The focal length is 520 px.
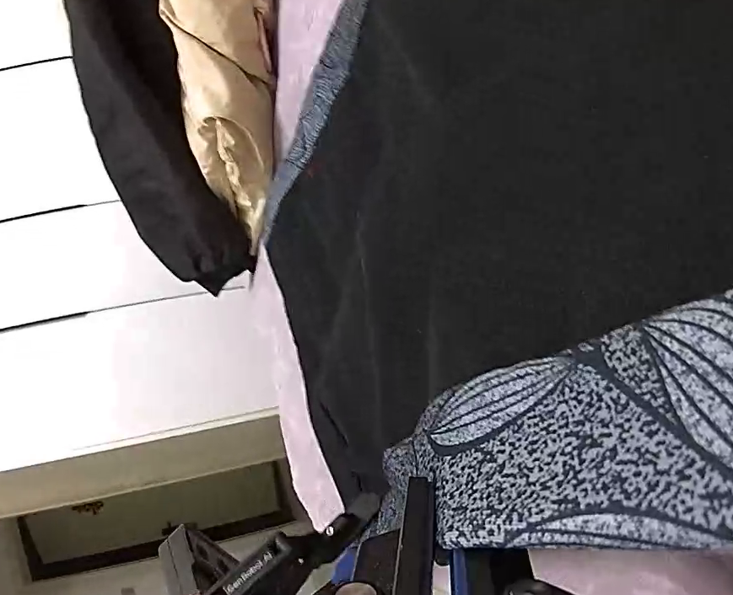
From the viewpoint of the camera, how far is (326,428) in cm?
42.3

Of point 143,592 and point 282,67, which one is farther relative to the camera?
point 143,592

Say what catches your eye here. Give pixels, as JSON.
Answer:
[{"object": "black pants", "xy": [660, 82]}]

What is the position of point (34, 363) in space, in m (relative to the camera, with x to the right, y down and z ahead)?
(-1.175, 0.189, 1.530)

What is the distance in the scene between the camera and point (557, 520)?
0.287 ft

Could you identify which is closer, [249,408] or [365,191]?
[365,191]

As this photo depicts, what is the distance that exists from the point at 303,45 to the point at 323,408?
0.300 meters

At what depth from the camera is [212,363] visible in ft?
5.893

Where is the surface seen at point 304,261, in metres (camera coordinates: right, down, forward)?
(-0.049, -0.028, 0.402)

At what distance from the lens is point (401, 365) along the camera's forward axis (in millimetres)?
284

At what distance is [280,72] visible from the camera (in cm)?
44.9

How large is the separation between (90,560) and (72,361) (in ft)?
6.896

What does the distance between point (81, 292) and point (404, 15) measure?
1.711 m

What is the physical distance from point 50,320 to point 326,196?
1.619 metres

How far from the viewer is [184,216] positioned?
20.89 inches

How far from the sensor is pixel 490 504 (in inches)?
4.01

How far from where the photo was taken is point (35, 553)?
2.643 meters

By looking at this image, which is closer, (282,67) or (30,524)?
(282,67)
